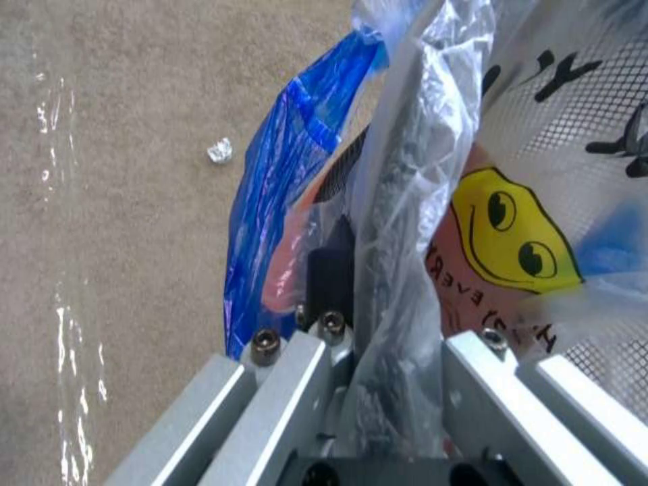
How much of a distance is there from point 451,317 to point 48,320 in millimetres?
413

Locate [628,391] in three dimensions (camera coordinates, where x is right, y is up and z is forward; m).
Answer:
(0.155, -0.057, 0.167)

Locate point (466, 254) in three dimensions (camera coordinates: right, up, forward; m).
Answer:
(0.094, -0.006, 0.216)

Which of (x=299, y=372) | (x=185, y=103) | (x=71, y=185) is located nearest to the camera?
(x=299, y=372)

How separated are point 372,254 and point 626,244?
0.150 m

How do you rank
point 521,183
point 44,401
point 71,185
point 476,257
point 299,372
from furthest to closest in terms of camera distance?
point 71,185 → point 44,401 → point 476,257 → point 521,183 → point 299,372

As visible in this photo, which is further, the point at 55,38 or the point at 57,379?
the point at 55,38

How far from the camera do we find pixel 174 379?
1.295 ft

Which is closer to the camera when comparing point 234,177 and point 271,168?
point 271,168

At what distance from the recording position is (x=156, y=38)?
50.1 centimetres

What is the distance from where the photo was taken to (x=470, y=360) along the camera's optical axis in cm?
7.9

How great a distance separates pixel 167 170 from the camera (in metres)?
0.457

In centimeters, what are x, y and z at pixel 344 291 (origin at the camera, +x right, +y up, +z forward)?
(0.7, -1.2, 10.8)

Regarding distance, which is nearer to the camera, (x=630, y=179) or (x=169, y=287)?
(x=630, y=179)

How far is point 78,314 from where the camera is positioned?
37.2 centimetres

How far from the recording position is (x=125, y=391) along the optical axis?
1.218 ft

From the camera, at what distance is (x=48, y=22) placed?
0.442 m

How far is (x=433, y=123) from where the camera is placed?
0.294 ft

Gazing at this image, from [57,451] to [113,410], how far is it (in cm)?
5.3

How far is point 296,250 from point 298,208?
0.014 metres

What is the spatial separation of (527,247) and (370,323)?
0.142 m

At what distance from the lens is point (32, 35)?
0.431m

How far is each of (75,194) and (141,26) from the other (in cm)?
22.4
